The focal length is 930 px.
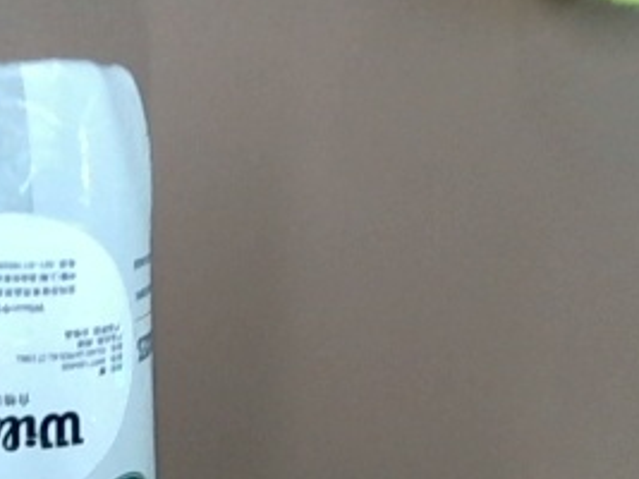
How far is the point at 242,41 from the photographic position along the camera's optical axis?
0.949 ft

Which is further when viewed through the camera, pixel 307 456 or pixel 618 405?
pixel 618 405

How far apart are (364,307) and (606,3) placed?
5.31 inches

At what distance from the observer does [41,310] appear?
209mm

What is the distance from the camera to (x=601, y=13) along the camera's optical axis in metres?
0.34

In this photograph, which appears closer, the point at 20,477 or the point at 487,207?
the point at 20,477

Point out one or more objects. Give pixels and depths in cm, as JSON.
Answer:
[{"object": "Wilson tennis can", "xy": [8, 465], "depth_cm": 21.1}]

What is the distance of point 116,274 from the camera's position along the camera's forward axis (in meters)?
0.22

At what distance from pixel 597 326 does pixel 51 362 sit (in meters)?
0.22

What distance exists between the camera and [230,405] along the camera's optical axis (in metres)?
0.30

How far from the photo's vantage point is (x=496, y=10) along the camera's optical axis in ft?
1.05

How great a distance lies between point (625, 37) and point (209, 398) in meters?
0.19

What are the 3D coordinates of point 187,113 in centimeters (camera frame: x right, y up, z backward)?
(-4.1, 3.9, -28.6)

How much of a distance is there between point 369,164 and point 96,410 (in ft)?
0.43

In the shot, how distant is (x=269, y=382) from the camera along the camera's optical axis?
12.12 inches

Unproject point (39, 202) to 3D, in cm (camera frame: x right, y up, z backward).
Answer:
(-6.5, 0.9, -20.9)

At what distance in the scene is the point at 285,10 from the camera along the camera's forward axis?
29.3 centimetres
